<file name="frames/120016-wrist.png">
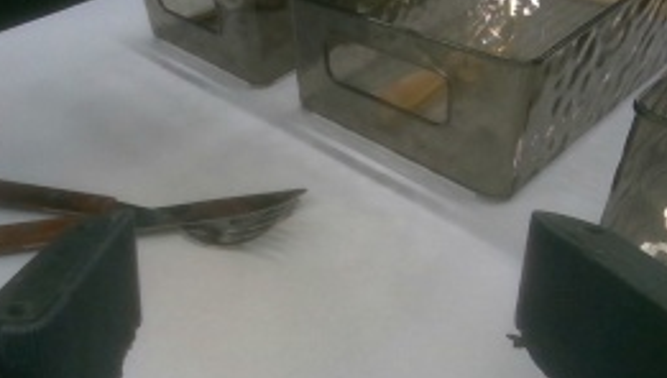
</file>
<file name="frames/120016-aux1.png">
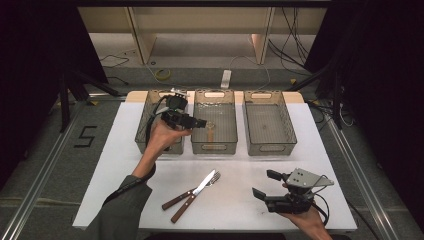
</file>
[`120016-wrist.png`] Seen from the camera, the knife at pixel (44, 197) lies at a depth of 29.2 cm.
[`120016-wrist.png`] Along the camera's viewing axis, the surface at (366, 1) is 36.9 cm out.
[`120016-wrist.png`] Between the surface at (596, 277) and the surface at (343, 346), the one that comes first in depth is the surface at (596, 277).
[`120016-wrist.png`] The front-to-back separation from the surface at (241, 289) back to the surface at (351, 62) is 6.3 cm.
